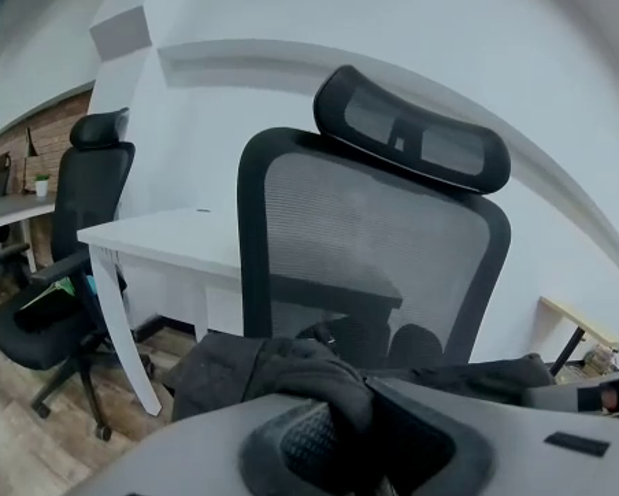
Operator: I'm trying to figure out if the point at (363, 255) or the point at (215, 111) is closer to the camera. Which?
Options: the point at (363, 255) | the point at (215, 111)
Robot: the point at (363, 255)
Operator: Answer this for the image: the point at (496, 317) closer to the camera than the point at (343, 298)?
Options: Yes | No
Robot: No
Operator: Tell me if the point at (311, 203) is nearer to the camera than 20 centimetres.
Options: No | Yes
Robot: No
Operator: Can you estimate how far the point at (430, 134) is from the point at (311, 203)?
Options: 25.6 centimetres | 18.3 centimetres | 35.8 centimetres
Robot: 25.6 centimetres
